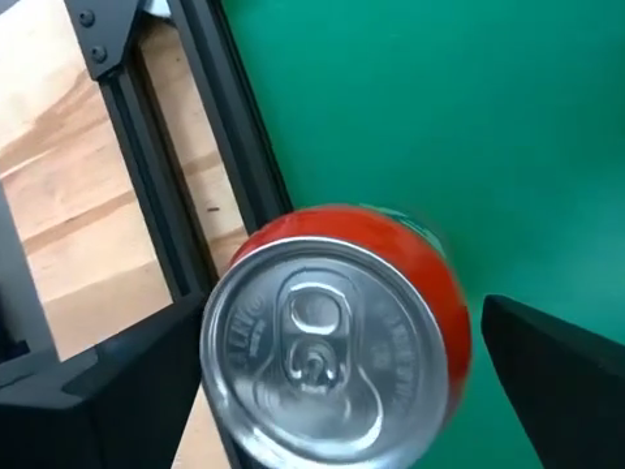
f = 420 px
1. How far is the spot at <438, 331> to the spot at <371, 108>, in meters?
0.14 m
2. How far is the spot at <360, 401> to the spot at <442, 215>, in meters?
0.13 m
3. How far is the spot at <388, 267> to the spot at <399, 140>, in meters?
0.13 m
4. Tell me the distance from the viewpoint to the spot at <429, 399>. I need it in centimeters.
8 cm
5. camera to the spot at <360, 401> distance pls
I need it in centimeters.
8 cm
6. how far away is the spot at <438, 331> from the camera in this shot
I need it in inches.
3 in
